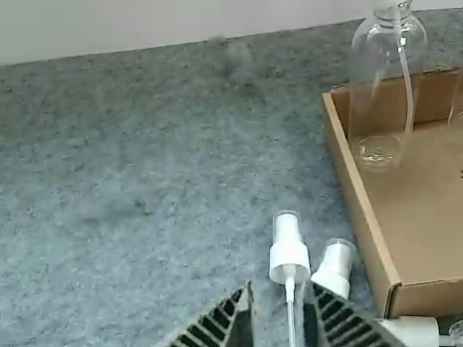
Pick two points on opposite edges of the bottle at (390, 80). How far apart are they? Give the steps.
True size ≈ 4.1 cm
Edge pixels: (350, 76), (419, 84)
Size in the image = √((419 - 350)² + (84 - 76)²) = 69 px
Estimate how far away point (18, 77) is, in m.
0.409
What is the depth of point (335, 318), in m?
0.113
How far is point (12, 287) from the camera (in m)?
0.271
